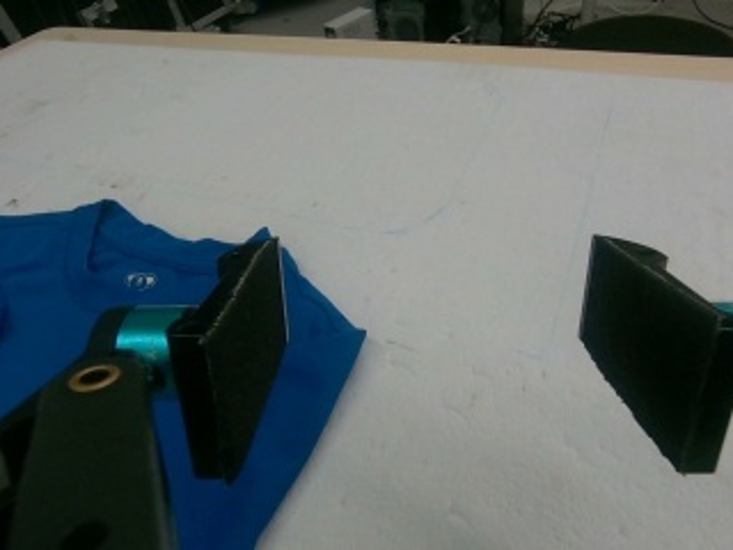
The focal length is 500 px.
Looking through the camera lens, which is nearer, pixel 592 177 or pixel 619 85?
pixel 592 177

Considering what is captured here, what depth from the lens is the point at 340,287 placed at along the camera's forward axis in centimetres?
24.7

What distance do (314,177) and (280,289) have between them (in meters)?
0.21

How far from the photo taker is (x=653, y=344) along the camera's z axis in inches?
3.22

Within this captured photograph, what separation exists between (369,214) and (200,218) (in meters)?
0.10

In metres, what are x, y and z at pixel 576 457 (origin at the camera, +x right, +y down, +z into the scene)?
(0.074, 0.064, 0.172)

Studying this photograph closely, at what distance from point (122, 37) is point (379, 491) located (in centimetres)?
60.6

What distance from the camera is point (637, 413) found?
8.7 cm

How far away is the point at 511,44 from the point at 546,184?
1608 mm

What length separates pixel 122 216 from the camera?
1.029 ft

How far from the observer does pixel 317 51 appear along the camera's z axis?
45.8 centimetres

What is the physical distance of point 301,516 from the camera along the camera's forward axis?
17.5 cm

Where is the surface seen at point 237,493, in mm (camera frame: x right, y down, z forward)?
(-46, 79, 180)

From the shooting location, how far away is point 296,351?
0.22 metres

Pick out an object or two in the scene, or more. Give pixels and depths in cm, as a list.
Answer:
- blue T-shirt [26,310]: 27.3 cm

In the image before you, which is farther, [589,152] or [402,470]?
[589,152]

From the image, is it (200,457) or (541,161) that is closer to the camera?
(200,457)

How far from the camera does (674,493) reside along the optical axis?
6.24 inches
